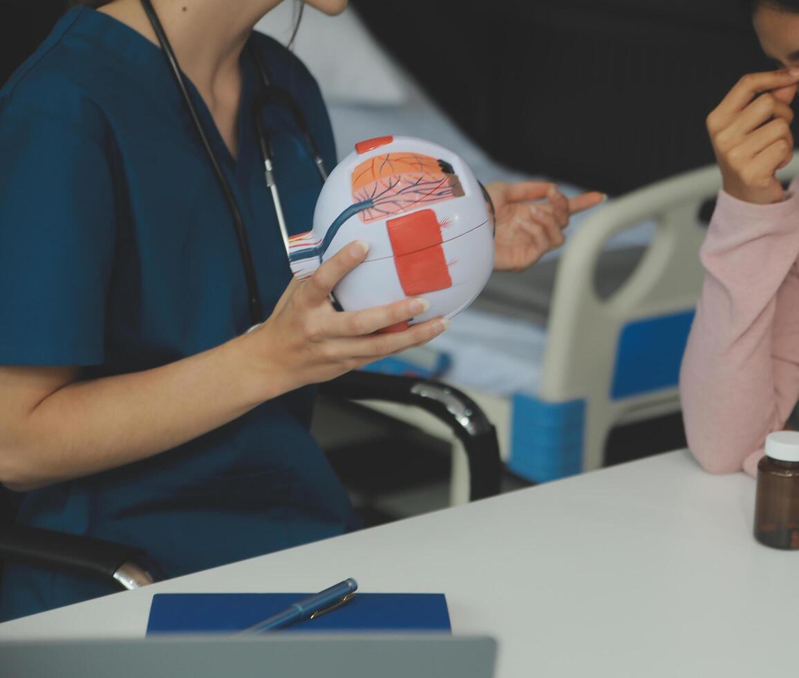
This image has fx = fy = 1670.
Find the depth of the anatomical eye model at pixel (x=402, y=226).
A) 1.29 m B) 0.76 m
A
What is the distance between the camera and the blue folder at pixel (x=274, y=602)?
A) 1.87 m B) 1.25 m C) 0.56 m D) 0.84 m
B
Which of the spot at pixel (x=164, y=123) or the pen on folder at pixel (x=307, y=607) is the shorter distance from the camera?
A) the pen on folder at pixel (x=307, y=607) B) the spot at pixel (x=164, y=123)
A
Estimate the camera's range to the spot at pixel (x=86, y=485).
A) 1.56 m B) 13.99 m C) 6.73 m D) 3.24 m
A
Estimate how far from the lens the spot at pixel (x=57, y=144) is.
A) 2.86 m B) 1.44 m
B
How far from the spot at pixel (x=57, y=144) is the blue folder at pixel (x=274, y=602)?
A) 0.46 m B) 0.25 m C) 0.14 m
A
